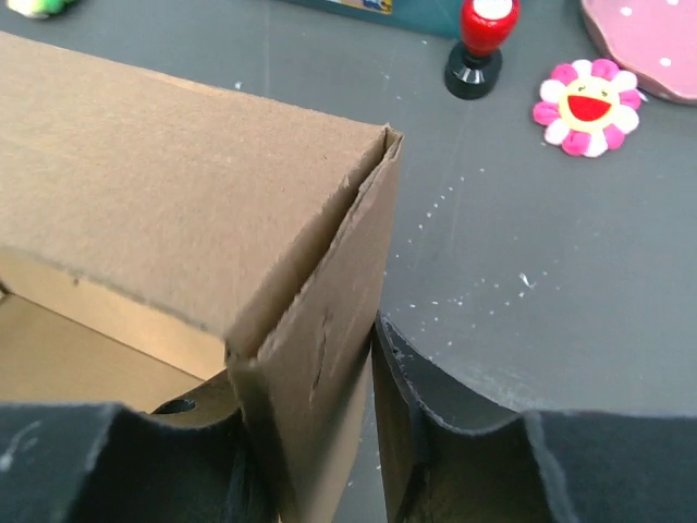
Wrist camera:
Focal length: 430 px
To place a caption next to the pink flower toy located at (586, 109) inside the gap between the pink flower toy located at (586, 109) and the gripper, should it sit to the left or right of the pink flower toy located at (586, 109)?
Left
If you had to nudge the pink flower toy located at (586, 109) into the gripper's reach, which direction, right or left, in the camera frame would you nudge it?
Left
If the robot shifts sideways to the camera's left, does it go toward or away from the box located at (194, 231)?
Toward
